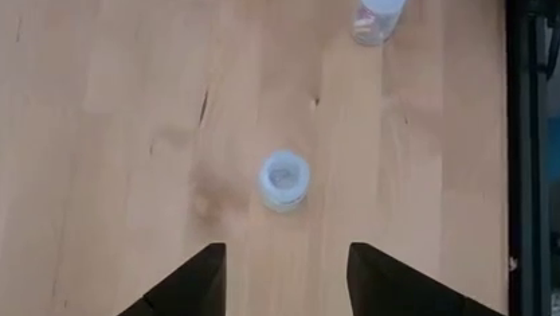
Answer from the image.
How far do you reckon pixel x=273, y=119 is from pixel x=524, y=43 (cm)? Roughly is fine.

21 cm

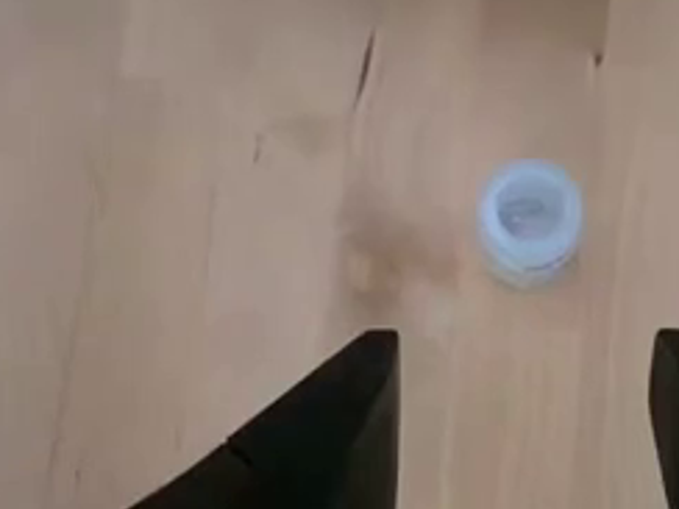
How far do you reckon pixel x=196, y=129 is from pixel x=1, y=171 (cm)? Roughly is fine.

8 cm

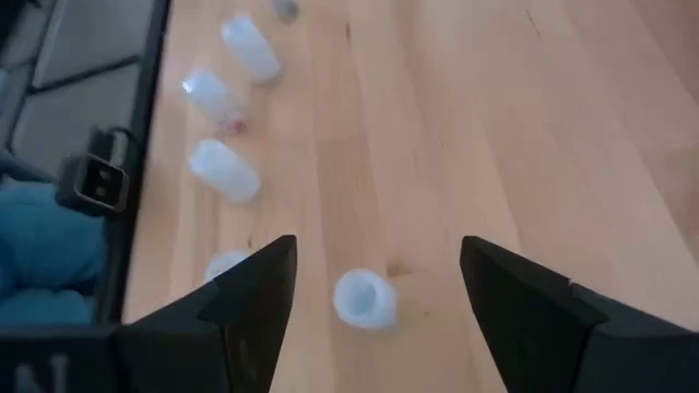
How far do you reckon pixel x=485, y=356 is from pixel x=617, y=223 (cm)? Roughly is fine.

13 cm

